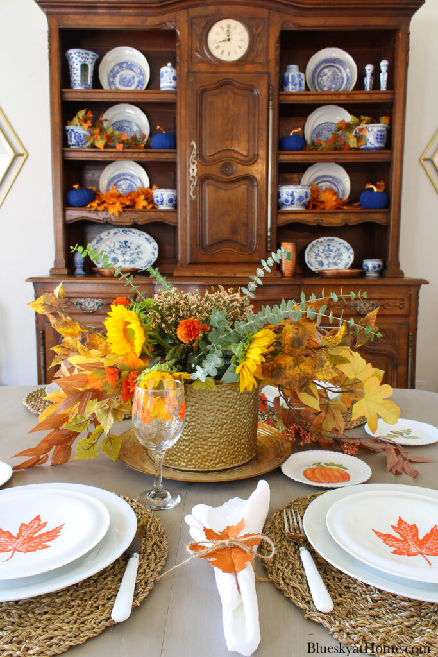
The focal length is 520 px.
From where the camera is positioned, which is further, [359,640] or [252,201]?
[252,201]

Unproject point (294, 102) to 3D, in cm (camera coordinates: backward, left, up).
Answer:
(-266, -39, 115)

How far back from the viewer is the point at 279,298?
2.62 metres

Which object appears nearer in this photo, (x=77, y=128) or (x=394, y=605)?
(x=394, y=605)

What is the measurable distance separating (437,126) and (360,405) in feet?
8.94

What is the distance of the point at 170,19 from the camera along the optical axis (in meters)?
2.56

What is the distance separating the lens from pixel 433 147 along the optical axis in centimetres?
297

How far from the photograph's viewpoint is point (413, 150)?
2.98 meters

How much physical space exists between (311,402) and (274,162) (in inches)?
82.0

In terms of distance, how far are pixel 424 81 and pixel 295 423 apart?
273cm

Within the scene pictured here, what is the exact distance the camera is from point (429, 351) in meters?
3.16

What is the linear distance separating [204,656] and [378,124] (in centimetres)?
272

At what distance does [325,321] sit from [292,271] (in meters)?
0.36

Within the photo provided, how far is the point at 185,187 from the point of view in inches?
105

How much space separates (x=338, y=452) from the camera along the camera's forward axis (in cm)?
93

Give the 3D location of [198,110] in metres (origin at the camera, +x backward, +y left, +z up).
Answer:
(-2.61, 0.10, 1.09)

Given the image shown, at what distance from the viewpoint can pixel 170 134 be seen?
275 centimetres

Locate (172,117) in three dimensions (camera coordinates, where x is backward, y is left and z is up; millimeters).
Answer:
(-2965, 262, 1196)

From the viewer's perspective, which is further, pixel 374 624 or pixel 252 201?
pixel 252 201

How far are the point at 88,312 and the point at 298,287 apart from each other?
106 centimetres

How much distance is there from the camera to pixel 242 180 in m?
2.67
